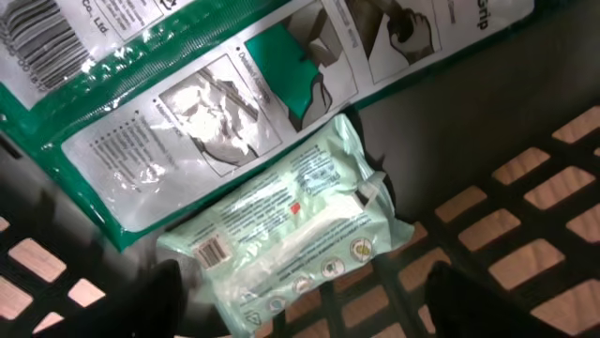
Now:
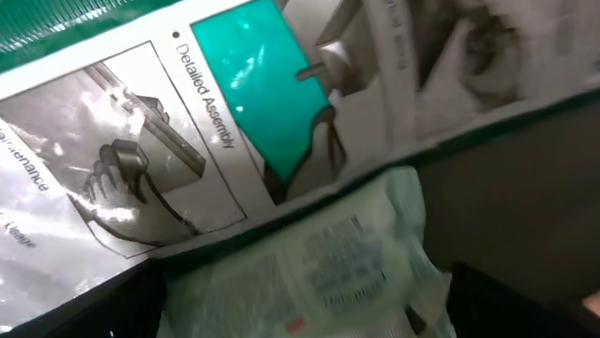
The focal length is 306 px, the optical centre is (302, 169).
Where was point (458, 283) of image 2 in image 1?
on the gripper
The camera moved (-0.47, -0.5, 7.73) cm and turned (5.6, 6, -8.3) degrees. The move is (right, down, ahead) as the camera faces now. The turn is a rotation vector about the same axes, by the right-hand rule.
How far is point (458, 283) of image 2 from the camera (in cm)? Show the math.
In image 1: it moves with the camera, so can't triangulate
Estimated depth ~ 8.6 cm
